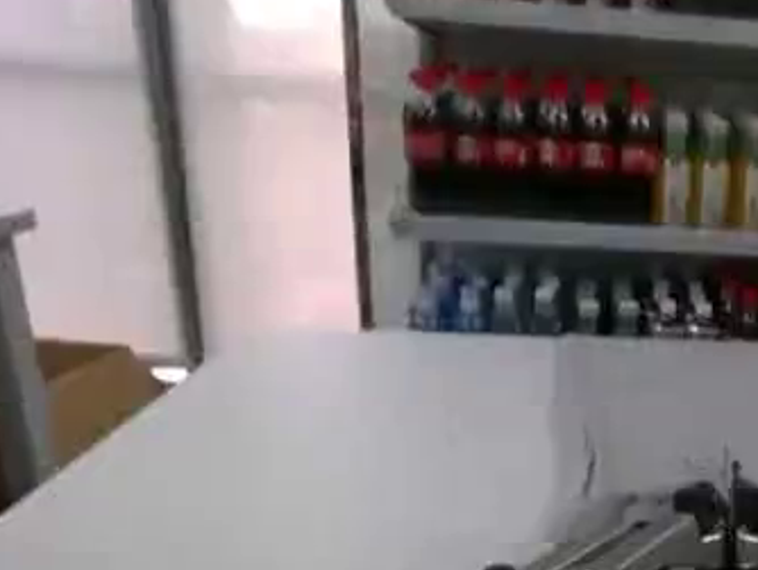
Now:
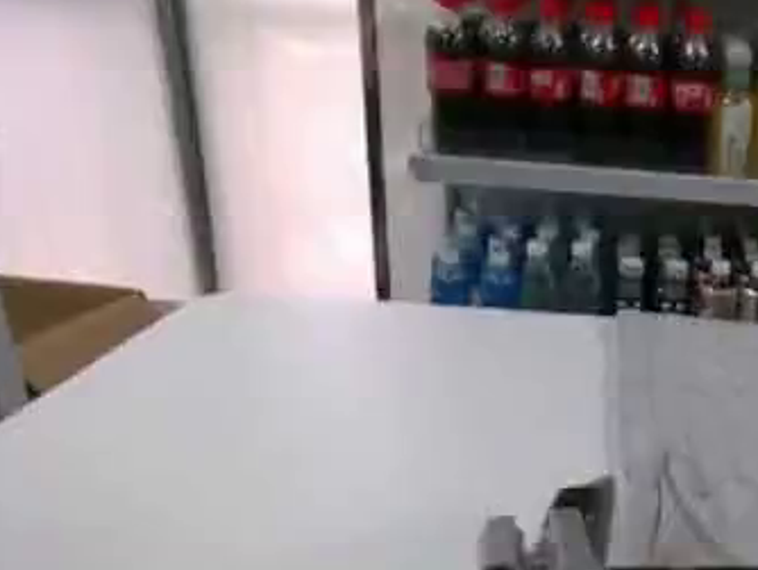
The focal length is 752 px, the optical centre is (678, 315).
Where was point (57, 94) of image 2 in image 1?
[54, 166]
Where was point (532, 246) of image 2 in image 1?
[499, 293]
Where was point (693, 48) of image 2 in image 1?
[637, 119]
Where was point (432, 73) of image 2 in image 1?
[409, 144]
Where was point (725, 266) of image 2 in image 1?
[671, 306]
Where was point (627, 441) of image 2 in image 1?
[565, 411]
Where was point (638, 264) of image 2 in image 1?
[595, 306]
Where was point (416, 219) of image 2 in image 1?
[394, 271]
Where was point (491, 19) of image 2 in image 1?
[460, 96]
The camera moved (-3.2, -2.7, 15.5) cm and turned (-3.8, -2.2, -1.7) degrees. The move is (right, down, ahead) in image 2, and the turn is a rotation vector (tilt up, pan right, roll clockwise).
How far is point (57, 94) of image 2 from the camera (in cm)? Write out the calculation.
Same point in image 1: (54, 166)
Lens distortion: too large to triangulate
Estimated depth: about 166.4 cm
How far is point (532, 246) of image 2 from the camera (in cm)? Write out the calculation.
Same point in image 1: (499, 293)
Lens distortion: small
With the camera's turn undone = (499, 293) rotated by (3.8, 2.2, 1.7) degrees = (530, 238)
Parallax in y = 238 - 246 = -8 px, too small to triangulate
Estimated depth: about 118.5 cm
